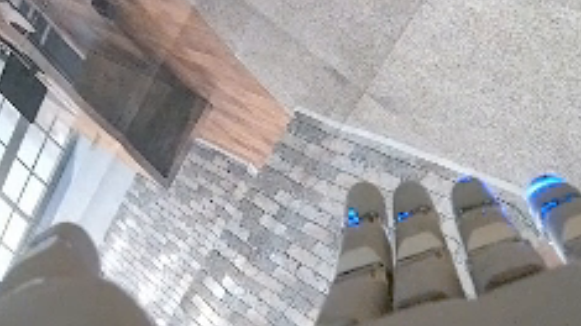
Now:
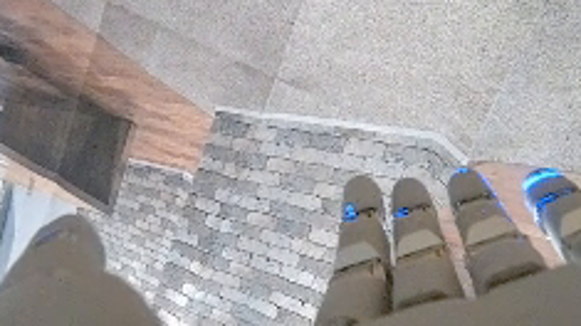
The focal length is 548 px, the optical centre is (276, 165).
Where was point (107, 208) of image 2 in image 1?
[165, 181]
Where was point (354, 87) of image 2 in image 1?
[446, 121]
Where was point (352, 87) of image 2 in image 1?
[443, 121]
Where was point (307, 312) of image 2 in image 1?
out of view
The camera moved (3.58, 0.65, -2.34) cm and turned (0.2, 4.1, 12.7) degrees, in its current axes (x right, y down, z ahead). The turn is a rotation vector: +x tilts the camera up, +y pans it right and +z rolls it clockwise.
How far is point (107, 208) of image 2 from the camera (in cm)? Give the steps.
In image 1: (165, 181)
Lens distortion: small
With the camera's turn undone = (165, 181) rotated by (-0.2, -4.1, -12.7) degrees = (130, 212)
Shift in x = 130 − 107 = 23 px
Pixels from centre = 130 − 276 = -146 px
Depth = (focal length × move right − pixels from centre × move ahead) / shift = (548 × 3.58 − (-146) × (-2.34)) / 23 = (1961.84 − 341.64) / 23 = 1620.2 / 23 = 70.4 cm
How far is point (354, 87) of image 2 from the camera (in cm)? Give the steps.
In image 1: (446, 121)
Lens distortion: small, but non-square pixels can throw off triangulation
Depth by eye ≈ 59.8 cm
